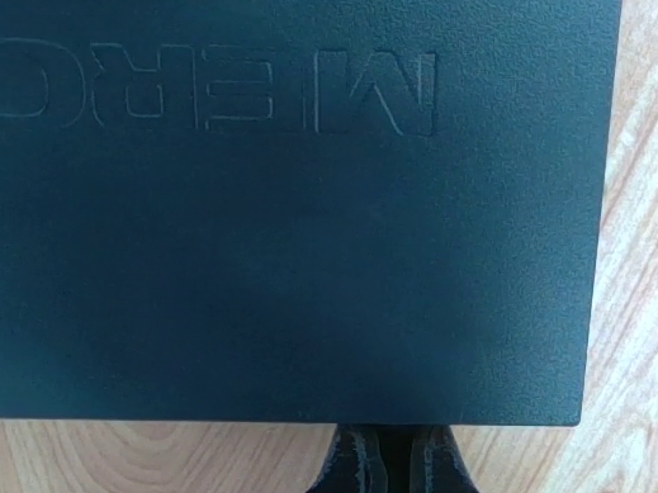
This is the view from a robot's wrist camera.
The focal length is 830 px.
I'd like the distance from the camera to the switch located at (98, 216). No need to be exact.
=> 12 centimeters
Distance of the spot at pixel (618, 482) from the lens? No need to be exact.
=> 15 centimeters
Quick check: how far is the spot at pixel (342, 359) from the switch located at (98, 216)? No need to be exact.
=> 4 centimeters
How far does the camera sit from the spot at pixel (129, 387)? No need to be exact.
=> 12 centimeters
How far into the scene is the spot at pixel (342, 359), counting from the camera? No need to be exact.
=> 12 centimeters
